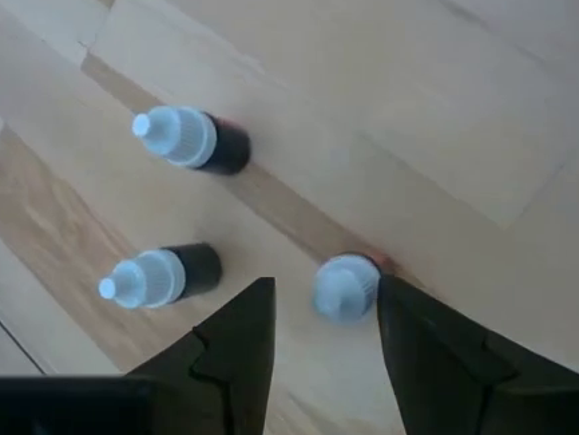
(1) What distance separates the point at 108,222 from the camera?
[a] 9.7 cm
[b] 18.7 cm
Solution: [b] 18.7 cm
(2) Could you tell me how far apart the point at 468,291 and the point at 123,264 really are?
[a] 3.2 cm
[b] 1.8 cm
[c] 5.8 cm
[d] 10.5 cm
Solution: [d] 10.5 cm
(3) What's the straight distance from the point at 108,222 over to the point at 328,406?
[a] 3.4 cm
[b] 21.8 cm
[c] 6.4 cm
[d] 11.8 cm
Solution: [d] 11.8 cm
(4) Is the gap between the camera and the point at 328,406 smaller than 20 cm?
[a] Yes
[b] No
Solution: [a] Yes
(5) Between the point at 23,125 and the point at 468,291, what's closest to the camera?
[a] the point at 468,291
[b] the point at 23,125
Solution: [a] the point at 468,291
